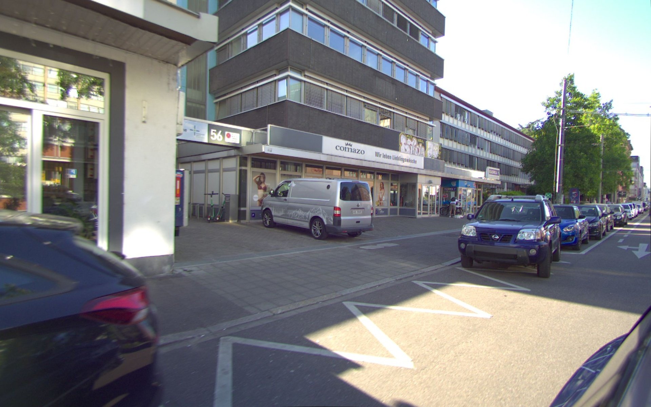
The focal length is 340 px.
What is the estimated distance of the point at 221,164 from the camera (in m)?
15.1

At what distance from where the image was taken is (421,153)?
2270 centimetres

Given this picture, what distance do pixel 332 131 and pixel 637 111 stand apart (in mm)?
24805

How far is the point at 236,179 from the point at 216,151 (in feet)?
7.46

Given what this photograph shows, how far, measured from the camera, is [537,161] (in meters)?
39.8

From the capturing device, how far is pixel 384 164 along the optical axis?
59.9 ft

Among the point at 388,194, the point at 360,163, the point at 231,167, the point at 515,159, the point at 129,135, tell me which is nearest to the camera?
the point at 129,135

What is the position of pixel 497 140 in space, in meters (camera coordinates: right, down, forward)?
(32.10, -10.28, 61.24)

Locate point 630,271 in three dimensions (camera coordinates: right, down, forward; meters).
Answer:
(6.84, 1.52, 7.43)

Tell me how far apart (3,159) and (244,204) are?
7528 millimetres

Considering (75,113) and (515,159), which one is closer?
(75,113)

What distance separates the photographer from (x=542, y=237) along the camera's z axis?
6.65 metres

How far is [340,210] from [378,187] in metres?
10.9

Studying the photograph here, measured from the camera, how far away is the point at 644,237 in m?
14.1

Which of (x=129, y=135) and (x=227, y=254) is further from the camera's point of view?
(x=227, y=254)

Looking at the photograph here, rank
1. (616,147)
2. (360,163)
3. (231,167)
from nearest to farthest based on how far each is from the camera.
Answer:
(231,167), (360,163), (616,147)

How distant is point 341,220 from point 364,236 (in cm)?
164

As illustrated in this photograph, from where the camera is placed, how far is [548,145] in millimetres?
35882

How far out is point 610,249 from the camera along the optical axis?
35.2ft

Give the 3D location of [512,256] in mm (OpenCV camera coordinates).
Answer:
(3813, 1084, 6697)

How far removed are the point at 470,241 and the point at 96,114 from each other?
726 cm

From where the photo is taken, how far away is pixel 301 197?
451 inches

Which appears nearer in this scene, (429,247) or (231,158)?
(429,247)
